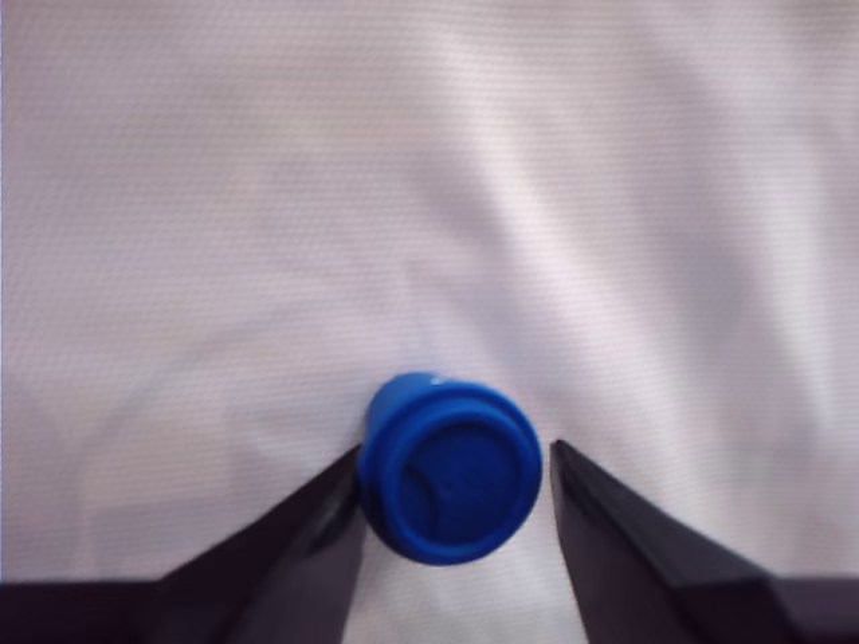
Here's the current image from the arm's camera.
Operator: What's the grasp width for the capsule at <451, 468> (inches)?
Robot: 1.4 in.
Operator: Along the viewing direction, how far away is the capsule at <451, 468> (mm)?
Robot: 110 mm.
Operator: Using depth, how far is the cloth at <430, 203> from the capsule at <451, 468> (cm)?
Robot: 6.7 cm.
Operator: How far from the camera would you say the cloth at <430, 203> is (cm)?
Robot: 14.8 cm.
